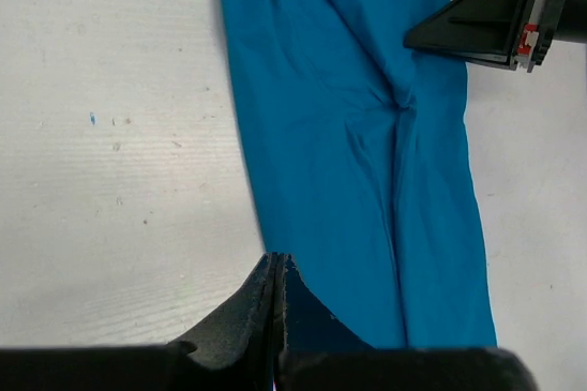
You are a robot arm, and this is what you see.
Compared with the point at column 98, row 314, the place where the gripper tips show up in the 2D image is higher.
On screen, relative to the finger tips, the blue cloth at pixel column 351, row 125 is higher.
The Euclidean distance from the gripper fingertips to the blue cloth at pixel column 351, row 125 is 18 centimetres.
